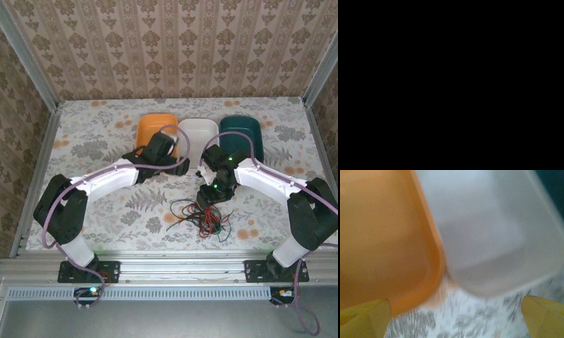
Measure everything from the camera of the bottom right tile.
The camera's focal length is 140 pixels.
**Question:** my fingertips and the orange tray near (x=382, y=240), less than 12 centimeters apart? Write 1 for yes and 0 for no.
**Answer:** 0

